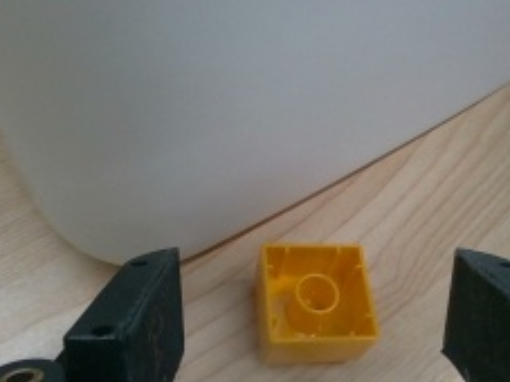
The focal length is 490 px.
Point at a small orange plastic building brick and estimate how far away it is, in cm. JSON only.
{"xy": [315, 302], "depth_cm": 14.8}
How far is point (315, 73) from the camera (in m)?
0.115
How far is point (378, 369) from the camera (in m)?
0.158
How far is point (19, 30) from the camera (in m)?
0.076
